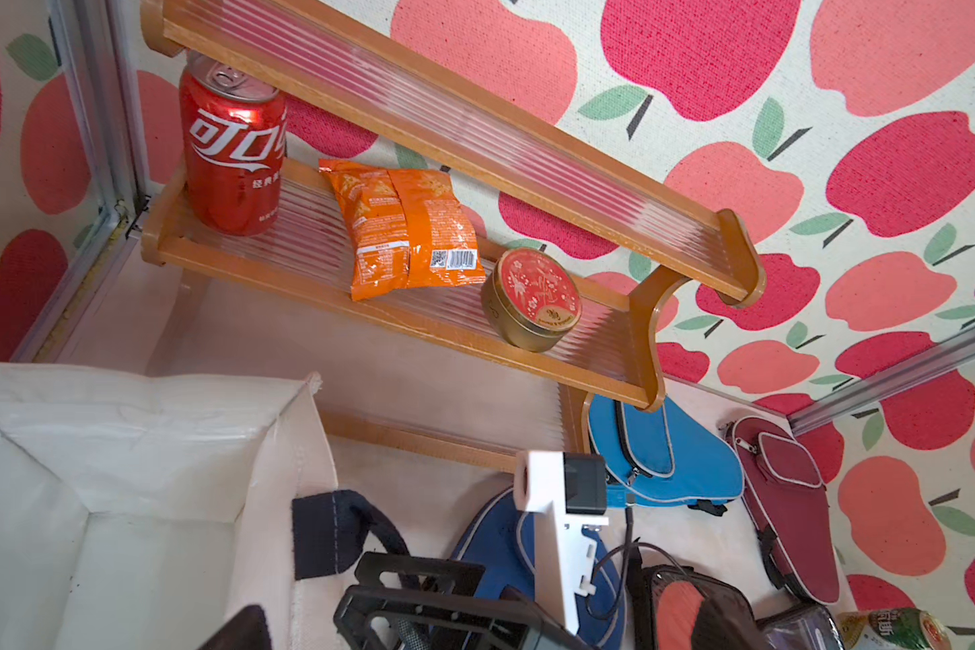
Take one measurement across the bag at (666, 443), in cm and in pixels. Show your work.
Real span ≈ 15.9 cm
Opposite edges: (658, 505), (672, 400)
Apparent span = √((672 - 658)² + (505 - 400)²) = 106 px
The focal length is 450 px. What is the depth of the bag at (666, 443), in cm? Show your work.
Distance = focal length × real span / apparent span = 450 × 15.9 / 106 = 67.5 cm
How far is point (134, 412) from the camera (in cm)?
26.5
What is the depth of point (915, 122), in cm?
48.1
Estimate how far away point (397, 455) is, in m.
0.508
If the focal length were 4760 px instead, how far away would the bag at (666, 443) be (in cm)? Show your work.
Distance = focal length × real span / apparent span = 4760 × 15.9 / 106 = 714.0 cm
